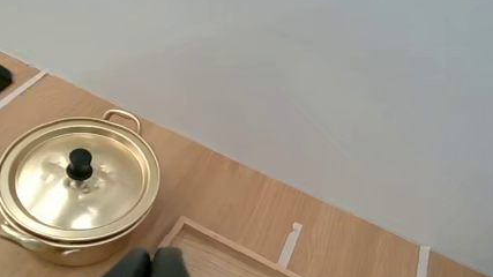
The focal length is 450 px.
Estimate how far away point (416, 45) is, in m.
0.45
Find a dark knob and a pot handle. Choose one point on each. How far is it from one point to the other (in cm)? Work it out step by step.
Dark knob: at (80, 158), depth: about 45.8 cm
Pot handle: at (124, 113), depth: about 53.9 cm
Offset in the image plane: about 6.0 cm
Depth offset = 53.9 - 45.8 = 8.1 cm
Total distance = sqrt(offset in the image plane^2 + depth offset^2) = sqrt(6.0^2 + 8.1^2) = 10.1 cm
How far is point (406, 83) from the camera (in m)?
0.47
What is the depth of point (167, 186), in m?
0.59
